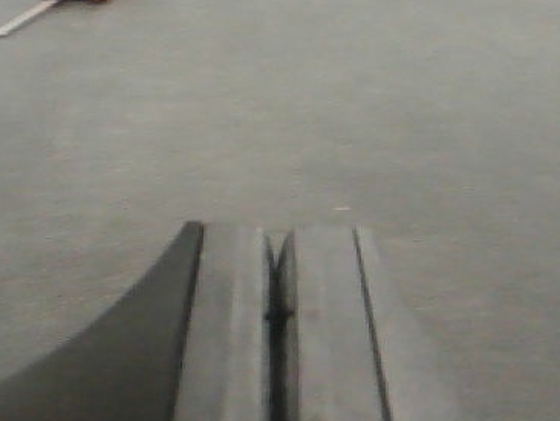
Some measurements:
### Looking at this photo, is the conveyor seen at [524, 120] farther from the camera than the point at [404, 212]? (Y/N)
Y

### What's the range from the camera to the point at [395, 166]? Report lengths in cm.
41.0cm

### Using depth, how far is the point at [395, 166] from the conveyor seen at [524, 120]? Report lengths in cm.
10.8cm

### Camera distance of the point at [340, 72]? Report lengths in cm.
50.6cm

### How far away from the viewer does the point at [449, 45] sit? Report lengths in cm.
55.8cm

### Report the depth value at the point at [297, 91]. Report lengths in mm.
480mm

